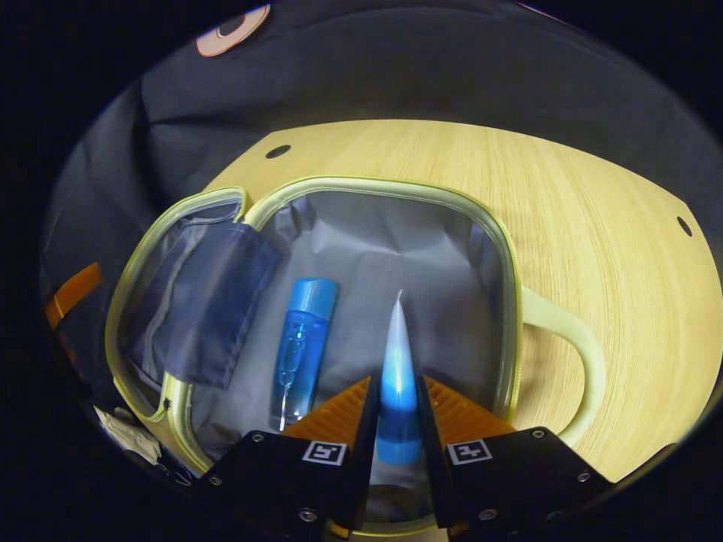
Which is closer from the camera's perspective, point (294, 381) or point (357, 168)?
point (294, 381)

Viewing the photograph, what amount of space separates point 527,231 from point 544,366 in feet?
0.527

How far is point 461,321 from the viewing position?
166 millimetres

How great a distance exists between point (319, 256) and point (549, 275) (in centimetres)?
22.9

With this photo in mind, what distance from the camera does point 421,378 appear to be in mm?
137

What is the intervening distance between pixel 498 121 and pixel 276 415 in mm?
550

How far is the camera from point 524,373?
145 mm

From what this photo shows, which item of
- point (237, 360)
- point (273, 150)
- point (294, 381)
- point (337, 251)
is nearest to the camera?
point (294, 381)

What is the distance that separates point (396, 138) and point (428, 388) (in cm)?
39.9

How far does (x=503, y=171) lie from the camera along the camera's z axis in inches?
10.42

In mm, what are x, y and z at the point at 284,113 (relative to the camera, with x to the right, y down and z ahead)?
(-192, -403, 417)

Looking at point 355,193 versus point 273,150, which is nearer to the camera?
point 355,193

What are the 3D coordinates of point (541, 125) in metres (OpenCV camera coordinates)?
(0.298, -0.301, 0.257)

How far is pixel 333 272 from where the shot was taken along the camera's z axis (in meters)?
0.223

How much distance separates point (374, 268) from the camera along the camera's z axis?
21.7cm

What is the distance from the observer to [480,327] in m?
0.157

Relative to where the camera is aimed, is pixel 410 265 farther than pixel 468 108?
No

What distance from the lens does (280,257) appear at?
0.749ft

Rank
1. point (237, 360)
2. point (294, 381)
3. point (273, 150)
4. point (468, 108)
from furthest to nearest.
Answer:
point (273, 150) → point (468, 108) → point (237, 360) → point (294, 381)

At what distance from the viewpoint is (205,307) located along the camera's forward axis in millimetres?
155

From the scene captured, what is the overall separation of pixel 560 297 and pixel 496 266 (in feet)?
0.347

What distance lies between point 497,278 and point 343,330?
0.416ft

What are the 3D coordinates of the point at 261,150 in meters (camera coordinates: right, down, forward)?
(-0.230, -0.298, 0.441)
